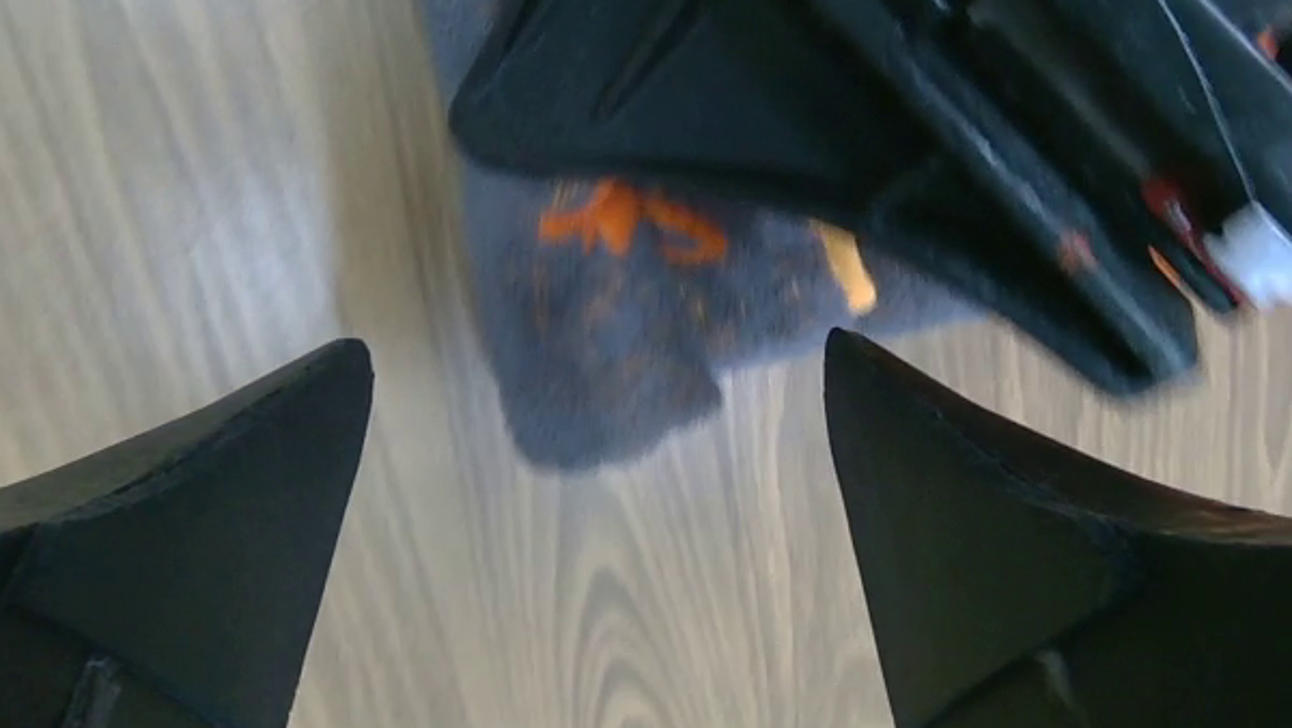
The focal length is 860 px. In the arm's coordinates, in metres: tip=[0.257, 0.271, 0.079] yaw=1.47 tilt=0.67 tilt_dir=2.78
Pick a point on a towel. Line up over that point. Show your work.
Towel: at (627, 291)
Going straight down, the gripper lands at: (577, 318)
Gap right in the image: about 0.012 m
Gap up in the image: about 0.004 m
Image right, in the arm's axes = (cos(yaw), sin(yaw)) = (cos(1.47), sin(1.47)) = (0.101, 0.995)
Image up, in the arm's axes = (-sin(yaw), cos(yaw)) = (-0.995, 0.101)
Move = gap right * image right + gap up * image up = 0.012 * (0.101, 0.995) + 0.004 * (-0.995, 0.101) = (-0.003, 0.012) m
Target = tip + move = (0.257, 0.271) + (-0.003, 0.012) = (0.254, 0.283) m
Length of the move = sqrt((-0.003)^2 + 0.012^2) = 0.012 m
Lined up already (within 0.02 m)? 0.012 < 0.02, so yes
